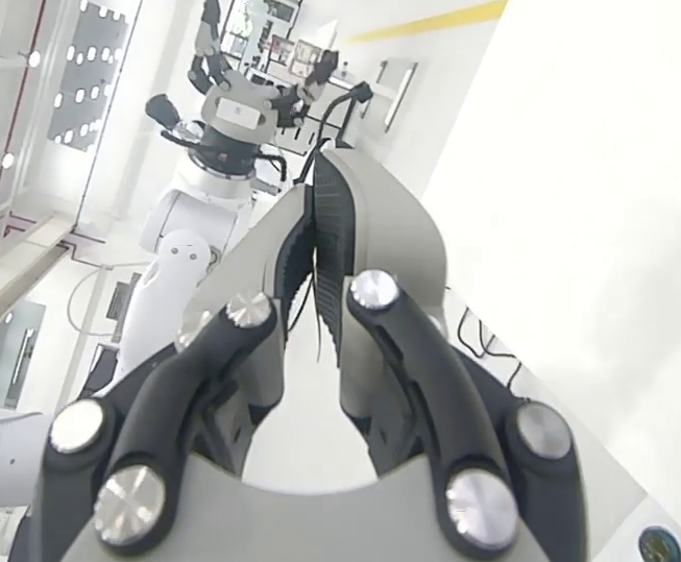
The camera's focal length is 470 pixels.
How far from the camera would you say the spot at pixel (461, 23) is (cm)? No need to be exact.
234

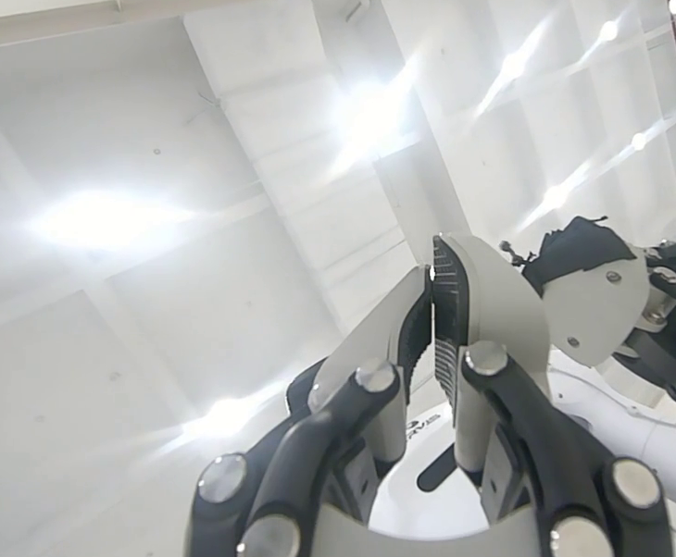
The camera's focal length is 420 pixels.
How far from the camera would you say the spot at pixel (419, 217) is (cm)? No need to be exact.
335

